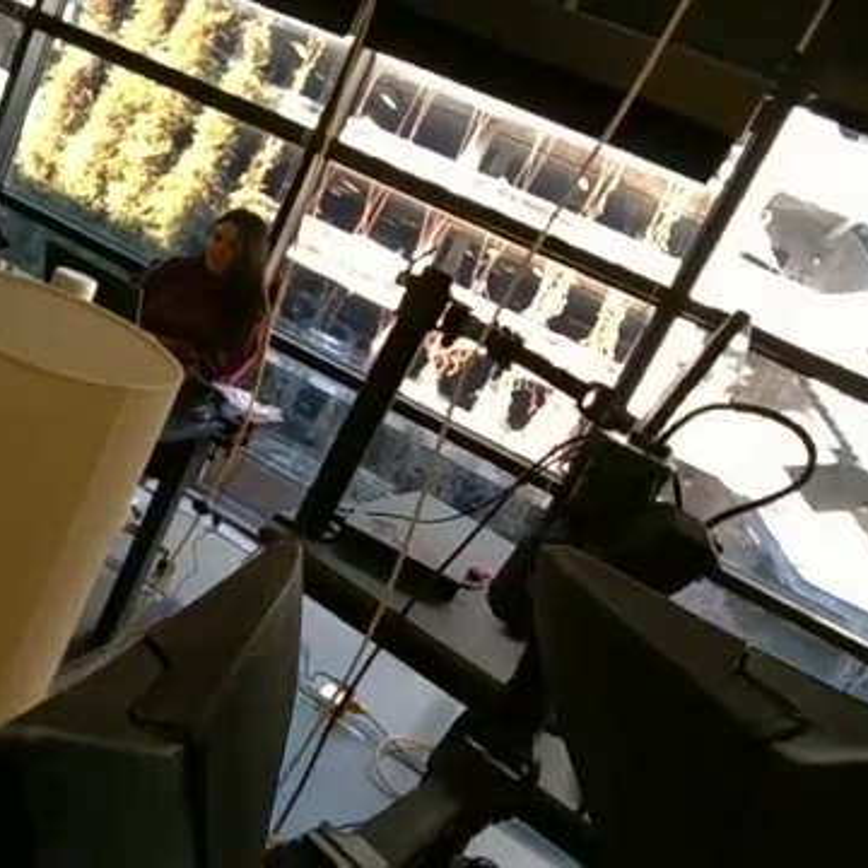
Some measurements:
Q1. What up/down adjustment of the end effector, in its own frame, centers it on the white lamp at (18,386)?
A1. down 0.047 meters

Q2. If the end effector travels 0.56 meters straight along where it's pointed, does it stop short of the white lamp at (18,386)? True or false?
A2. false

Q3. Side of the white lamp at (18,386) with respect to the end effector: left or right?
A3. left

